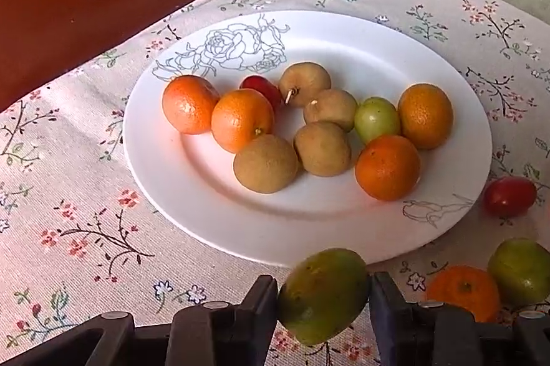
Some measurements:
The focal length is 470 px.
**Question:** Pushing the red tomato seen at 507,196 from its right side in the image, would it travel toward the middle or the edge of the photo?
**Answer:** The middle.

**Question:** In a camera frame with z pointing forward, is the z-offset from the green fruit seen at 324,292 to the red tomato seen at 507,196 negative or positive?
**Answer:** Positive.

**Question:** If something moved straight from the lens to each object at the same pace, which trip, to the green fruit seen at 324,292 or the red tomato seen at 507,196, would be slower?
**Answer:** The red tomato.

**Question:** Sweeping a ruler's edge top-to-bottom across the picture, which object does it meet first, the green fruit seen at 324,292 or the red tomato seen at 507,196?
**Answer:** The red tomato.

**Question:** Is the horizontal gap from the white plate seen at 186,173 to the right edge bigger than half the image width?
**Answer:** Yes.

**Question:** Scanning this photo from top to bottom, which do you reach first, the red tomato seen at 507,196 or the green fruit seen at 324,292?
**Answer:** The red tomato.

